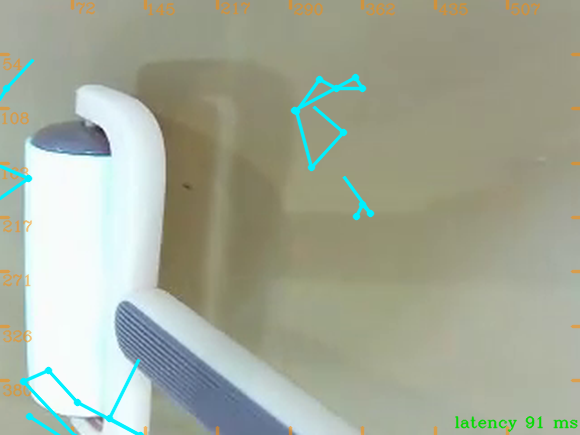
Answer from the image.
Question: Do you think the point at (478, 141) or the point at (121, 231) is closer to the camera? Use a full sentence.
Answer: Checking the point at (478, 141) against the point at (121, 231), the one with less depth is the point at (121, 231).

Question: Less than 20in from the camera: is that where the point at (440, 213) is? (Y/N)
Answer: Y.

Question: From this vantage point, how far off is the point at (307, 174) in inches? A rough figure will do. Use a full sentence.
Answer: From the viewpoint of this photo, the point at (307, 174) is 10in away.

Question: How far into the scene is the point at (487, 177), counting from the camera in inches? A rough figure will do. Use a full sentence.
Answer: In camera coordinates, the point at (487, 177) has a depth of 9in.

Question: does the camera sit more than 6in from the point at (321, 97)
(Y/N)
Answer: Y.

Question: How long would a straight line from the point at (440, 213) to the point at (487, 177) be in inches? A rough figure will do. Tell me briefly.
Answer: Straight-line distance, the point at (440, 213) to the point at (487, 177): 1in.

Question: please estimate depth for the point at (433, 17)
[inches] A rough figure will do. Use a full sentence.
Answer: The point at (433, 17) lies at roughly 9in from the camera.

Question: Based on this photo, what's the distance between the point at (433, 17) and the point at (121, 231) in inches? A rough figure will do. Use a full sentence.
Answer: distance from the point at (433, 17) to the point at (121, 231) is roughly 5in

